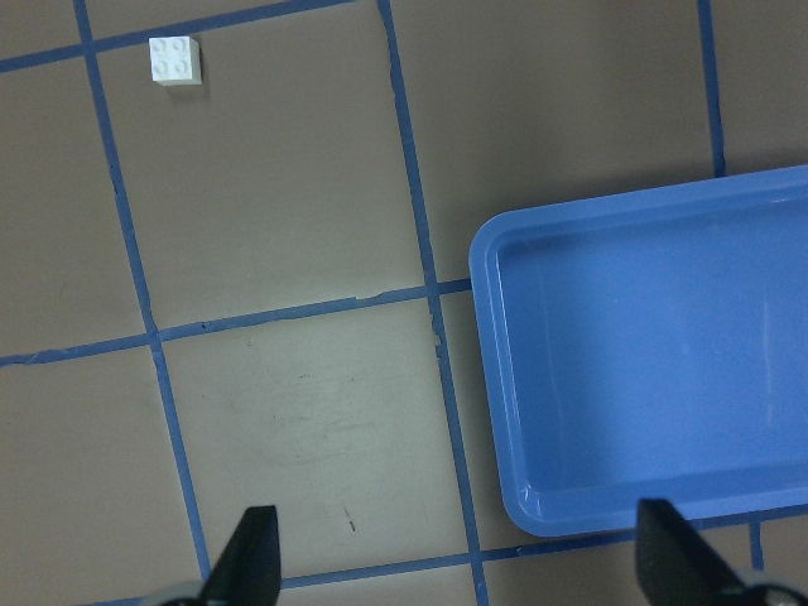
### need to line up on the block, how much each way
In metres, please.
The horizontal and vertical correction to target the block is 0.195 meters left and 0.216 meters up.

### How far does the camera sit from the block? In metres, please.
The camera depth at the block is 0.452 meters.

